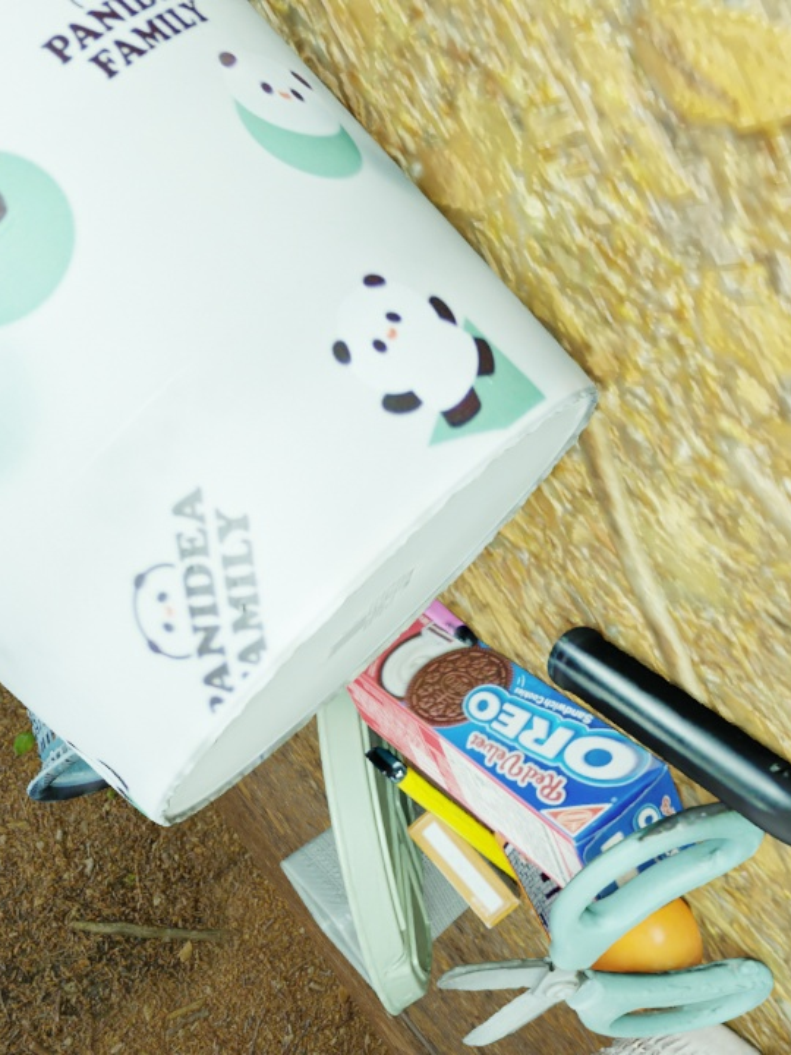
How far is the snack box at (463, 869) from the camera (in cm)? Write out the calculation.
Opposite edges: (421, 815), (507, 916)
Physical size ≈ 8.4 cm
Apparent size = √((507 − 421)² + (916 − 815)²) = 133 px
Focal length ≈ 1340 px
Depth = focal length × physical size / apparent size = 1340 × 8.4 / 133 = 84.6 cm
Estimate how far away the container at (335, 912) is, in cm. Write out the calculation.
Opposite edges: (280, 865), (370, 976)
Physical size ≈ 10.3 cm
Apparent size = √((370 − 280)² + (976 − 865)²) = 143 px
Depth = focal length × physical size / apparent size = 1340 × 10.3 / 143 = 96.5 cm
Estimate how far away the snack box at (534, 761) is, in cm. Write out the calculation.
Opposite edges: (393, 645), (629, 834)
Physical size ≈ 14.2 cm
Apparent size = √((629 − 393)² + (834 − 645)²) = 302 px
Depth = focal length × physical size / apparent size = 1340 × 14.2 / 302 = 63.0 cm
